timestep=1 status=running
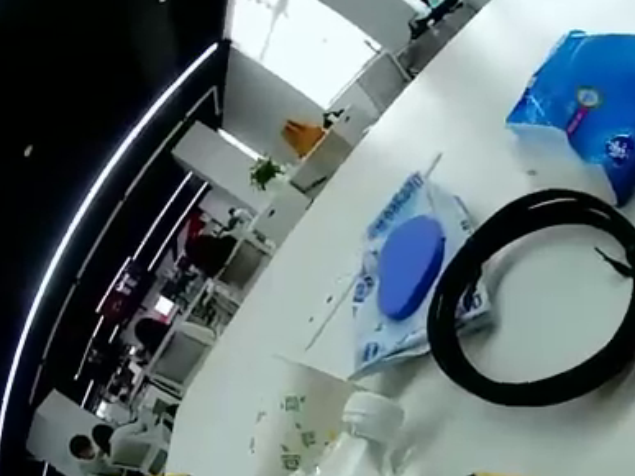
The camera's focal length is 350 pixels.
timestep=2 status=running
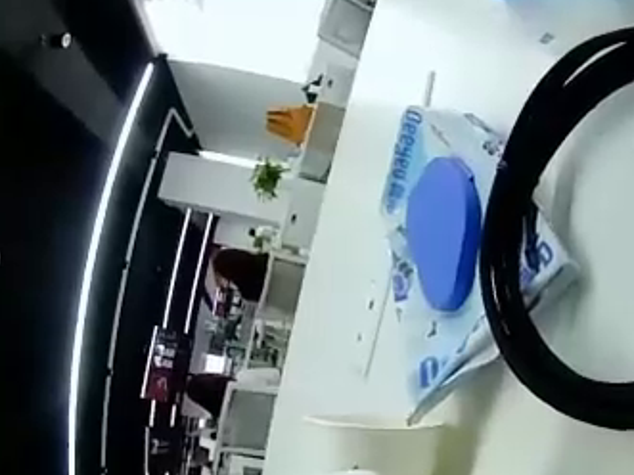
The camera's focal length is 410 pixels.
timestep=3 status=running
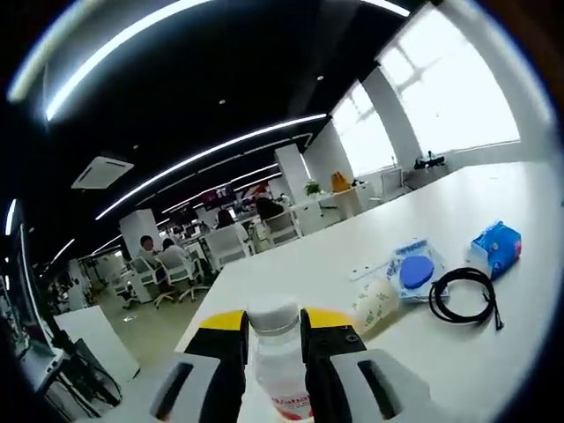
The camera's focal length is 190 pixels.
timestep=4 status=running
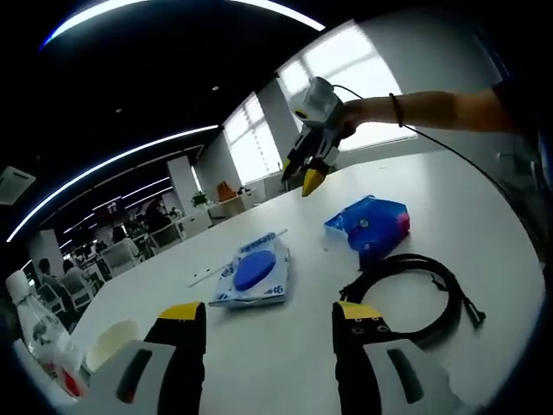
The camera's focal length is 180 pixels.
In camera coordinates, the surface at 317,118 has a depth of 10 inches.
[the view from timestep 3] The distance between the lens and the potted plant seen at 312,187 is 162 inches.
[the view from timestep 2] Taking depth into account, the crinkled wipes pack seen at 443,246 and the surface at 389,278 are 5 inches apart.
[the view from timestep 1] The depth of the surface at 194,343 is 120 inches.
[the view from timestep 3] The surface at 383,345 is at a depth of 8 inches.
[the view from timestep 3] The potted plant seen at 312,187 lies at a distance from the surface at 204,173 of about 125 inches.
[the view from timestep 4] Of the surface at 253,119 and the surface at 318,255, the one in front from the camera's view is the surface at 318,255.
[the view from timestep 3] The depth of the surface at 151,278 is 118 inches.
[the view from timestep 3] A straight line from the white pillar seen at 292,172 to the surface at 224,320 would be 216 inches long.
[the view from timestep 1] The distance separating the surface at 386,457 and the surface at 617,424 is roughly 5 inches.
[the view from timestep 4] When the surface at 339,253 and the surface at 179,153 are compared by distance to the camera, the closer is the surface at 339,253.
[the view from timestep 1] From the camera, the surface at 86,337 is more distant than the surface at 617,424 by 170 inches.
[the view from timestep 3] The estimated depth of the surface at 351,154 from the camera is 168 inches.
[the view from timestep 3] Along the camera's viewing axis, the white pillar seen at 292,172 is 210 inches out.
